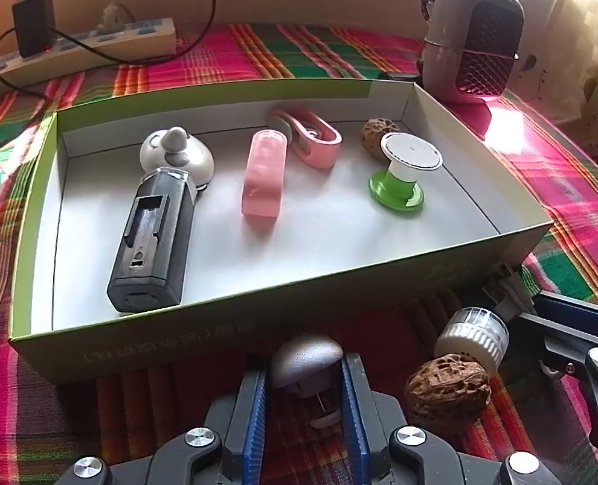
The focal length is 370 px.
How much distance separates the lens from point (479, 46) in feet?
0.91

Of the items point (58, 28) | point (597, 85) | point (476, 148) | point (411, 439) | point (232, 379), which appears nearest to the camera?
point (411, 439)

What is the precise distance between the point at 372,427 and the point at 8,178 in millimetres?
243

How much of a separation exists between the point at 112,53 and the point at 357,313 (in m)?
0.34

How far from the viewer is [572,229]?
0.22m

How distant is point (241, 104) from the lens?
216mm

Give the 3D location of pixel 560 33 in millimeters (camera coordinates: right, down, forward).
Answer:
(509, -426, 511)

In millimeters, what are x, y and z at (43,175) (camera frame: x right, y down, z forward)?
(-120, -34, 144)

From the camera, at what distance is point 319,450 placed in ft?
0.37

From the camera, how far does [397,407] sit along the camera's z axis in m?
0.09

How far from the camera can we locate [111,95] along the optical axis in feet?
0.84

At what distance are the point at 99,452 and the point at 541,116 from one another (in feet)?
1.77

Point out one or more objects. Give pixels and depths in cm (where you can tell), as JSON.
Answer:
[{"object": "walnut", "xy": [375, 133]}, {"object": "pink heater", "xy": [475, 33], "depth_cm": 26.7}, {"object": "grey plug adapter", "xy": [307, 359], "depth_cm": 10.8}, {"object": "black charger", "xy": [33, 23], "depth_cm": 25.5}, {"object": "pink case", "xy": [263, 175], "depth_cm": 16.9}, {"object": "small white-capped jar", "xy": [475, 335], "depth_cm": 12.1}]

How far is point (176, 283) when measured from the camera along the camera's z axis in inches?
5.25

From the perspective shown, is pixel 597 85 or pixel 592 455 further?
pixel 597 85

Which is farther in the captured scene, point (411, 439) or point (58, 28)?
point (58, 28)

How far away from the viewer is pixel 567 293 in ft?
0.59

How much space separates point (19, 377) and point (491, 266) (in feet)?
0.72
